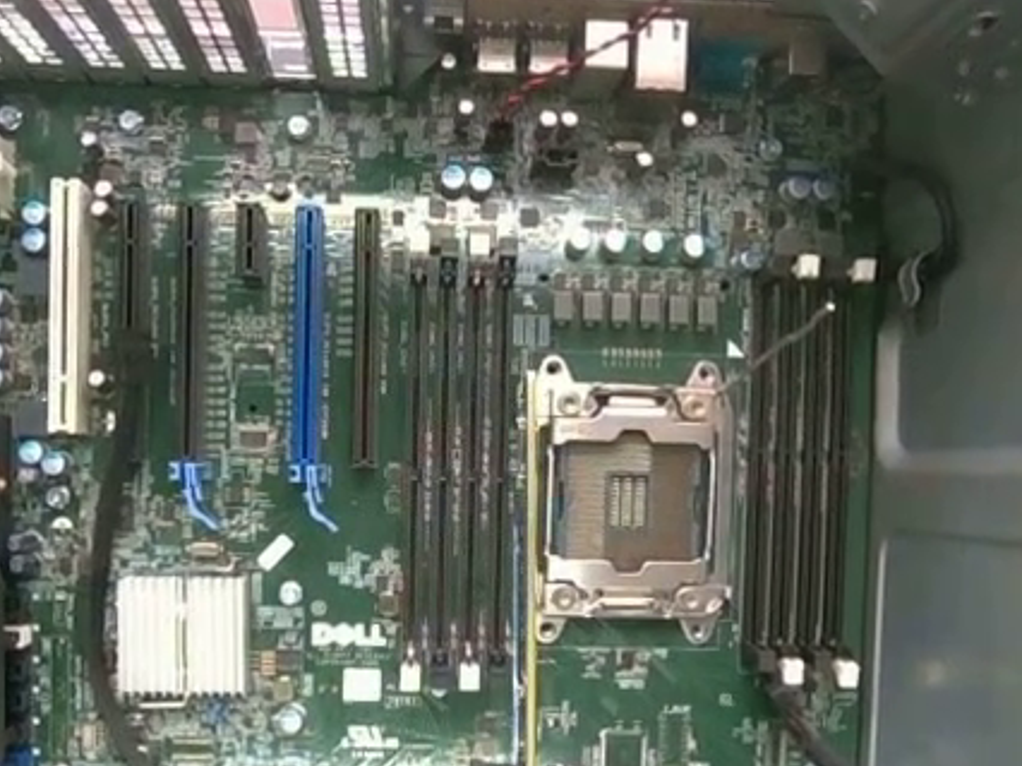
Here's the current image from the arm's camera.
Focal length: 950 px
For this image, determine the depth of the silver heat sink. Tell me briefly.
Approximately 33.3 centimeters.

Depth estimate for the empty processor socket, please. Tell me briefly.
Approximately 34.4 centimeters.

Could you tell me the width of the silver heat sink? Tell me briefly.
The silver heat sink: about 4.6 centimeters.

